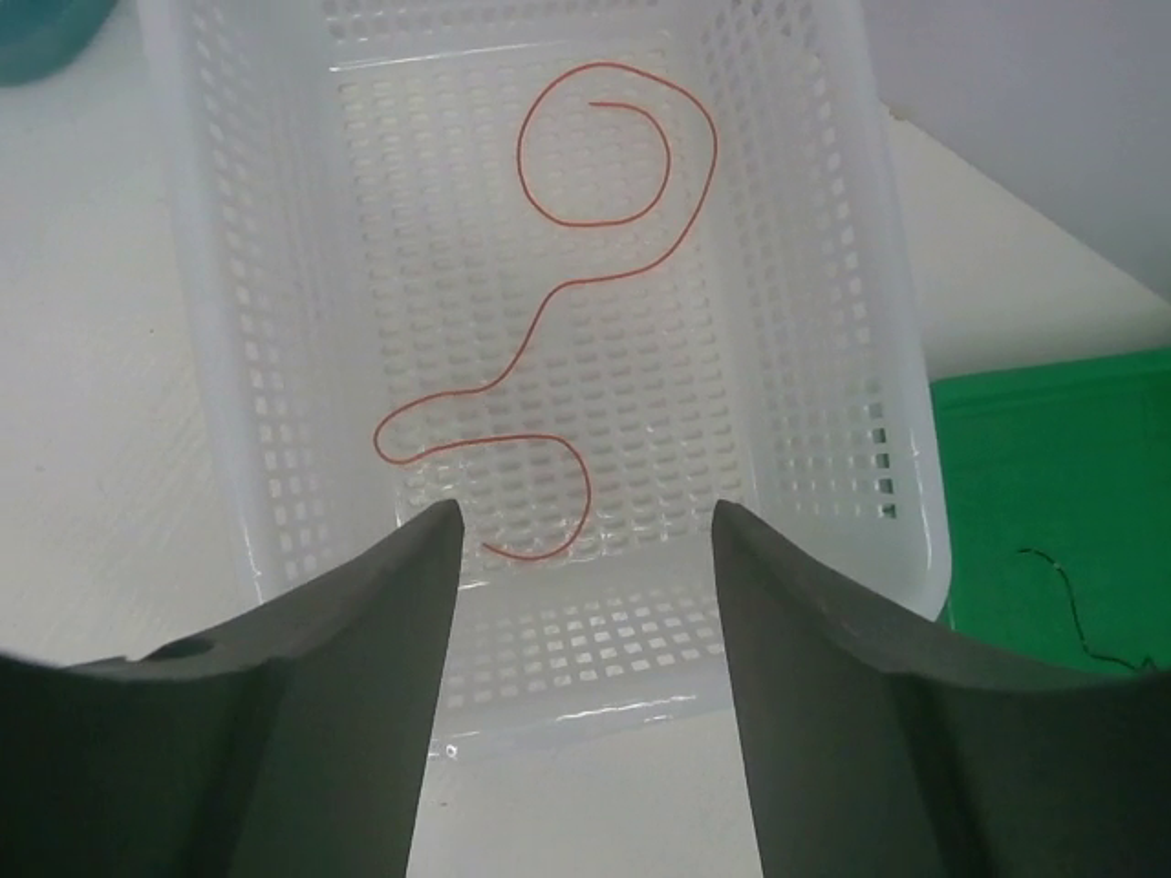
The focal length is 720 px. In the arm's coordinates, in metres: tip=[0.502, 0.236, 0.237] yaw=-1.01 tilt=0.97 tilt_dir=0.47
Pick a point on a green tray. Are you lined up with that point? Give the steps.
Green tray: at (1054, 452)
Going straight down, the gripper lands at: (539, 514)
Offset right in the image ≈ 0.292 m
Offset up in the image ≈ 0.033 m
Image right, in the arm's axes = (cos(yaw), sin(yaw)) = (cos(-1.01), sin(-1.01)) = (0.532, -0.847)
Image up, in the arm's axes = (-sin(yaw), cos(yaw)) = (0.847, 0.532)
Move = offset right × image right + offset up × image up = 0.292 × (0.532, -0.847) + 0.033 × (0.847, 0.532) = (0.183, -0.230) m
New position = tip + move = (0.502, 0.236) + (0.183, -0.230) = (0.685, 0.006) m
Length of the move = √(0.183² + (-0.230)²) = 0.294 m
Lined up (within 0.02 m)? 0.294 ≥ 0.02, so no
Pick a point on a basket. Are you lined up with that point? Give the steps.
Basket: at (372, 260)
Going straight down, the gripper lands at: (539, 514)
Offset right in the image ≈ -0.084 m
Offset up in the image ≈ 0.126 m
Image right, in the arm's axes = (cos(yaw), sin(yaw)) = (cos(-1.01), sin(-1.01)) = (0.532, -0.847)
Image up, in the arm's axes = (-sin(yaw), cos(yaw)) = (0.847, 0.532)
Move = offset right × image right + offset up × image up = -0.084 × (0.532, -0.847) + 0.126 × (0.847, 0.532) = (0.062, 0.138) m
New position = tip + move = (0.502, 0.236) + (0.062, 0.138) = (0.564, 0.374) m
Length of the move = √(0.062² + 0.138²) = 0.151 m
Lined up (within 0.02 m)? 0.151 ≥ 0.02, so no
